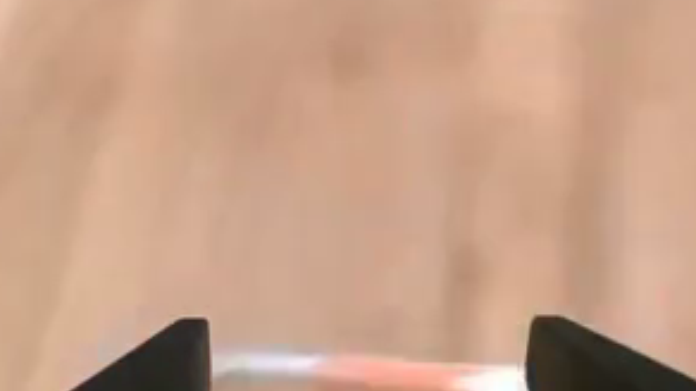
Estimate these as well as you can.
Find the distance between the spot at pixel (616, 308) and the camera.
0.31 m
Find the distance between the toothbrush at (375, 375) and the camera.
0.27 m
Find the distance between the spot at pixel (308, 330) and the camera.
0.27 m
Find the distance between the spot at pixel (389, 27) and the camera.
0.34 m
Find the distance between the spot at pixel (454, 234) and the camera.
0.31 m
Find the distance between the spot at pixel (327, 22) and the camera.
0.33 m
